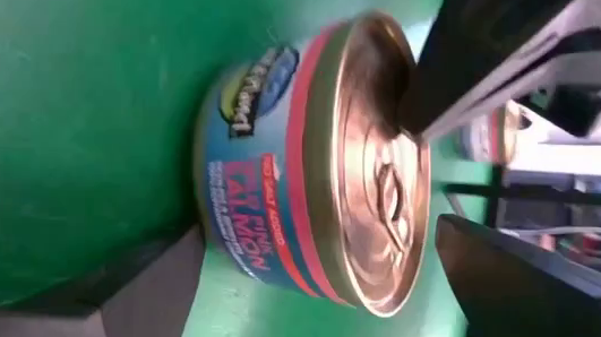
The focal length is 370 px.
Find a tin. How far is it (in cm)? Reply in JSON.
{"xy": [312, 172], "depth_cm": 8.2}
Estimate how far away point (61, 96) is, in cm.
7.7
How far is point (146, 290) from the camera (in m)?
0.07
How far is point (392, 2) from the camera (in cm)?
21.1
